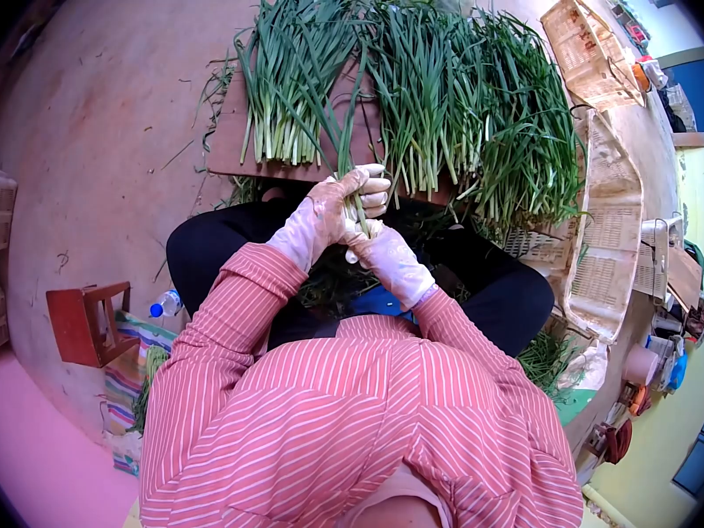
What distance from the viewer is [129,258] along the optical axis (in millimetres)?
709

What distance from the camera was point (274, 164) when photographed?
1.311 ft

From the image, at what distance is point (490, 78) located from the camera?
367mm

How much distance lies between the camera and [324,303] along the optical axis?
28.13 inches

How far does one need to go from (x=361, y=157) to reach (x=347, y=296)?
0.377 m

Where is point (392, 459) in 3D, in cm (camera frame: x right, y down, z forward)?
(2.6, 12.5, 13.8)

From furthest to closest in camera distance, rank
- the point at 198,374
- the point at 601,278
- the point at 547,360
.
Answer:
1. the point at 547,360
2. the point at 601,278
3. the point at 198,374

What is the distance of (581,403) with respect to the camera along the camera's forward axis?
0.910 meters

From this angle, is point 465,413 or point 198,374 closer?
point 465,413

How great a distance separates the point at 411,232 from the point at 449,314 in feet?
1.491

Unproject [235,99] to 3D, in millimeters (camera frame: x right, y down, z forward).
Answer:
(-204, -290, 377)

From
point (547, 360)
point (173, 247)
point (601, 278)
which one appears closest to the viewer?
point (173, 247)

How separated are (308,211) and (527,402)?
341 mm

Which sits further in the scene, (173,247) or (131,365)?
(131,365)

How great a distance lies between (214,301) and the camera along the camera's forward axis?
28.1 cm

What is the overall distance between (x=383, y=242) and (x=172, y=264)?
0.290m

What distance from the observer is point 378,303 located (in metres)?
0.591

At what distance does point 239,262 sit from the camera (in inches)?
11.88

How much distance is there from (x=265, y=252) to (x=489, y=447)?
302 mm

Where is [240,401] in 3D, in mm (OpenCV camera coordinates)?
(-88, 108, 180)

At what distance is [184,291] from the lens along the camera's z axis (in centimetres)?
31.7

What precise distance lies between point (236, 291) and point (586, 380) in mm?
1759
